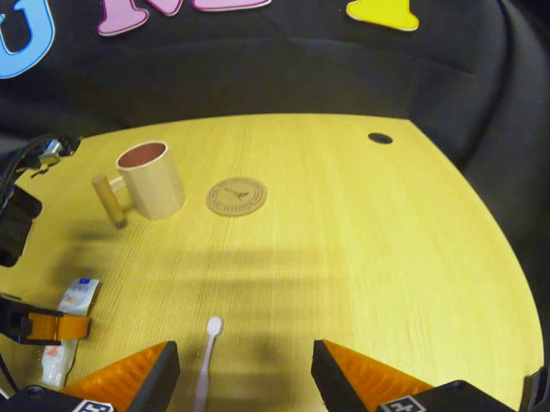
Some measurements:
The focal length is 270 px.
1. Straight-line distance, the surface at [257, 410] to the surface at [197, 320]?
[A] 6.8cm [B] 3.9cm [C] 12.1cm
[C] 12.1cm
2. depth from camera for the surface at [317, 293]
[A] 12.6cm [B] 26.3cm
[B] 26.3cm
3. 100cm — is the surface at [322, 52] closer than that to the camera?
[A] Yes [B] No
[A] Yes
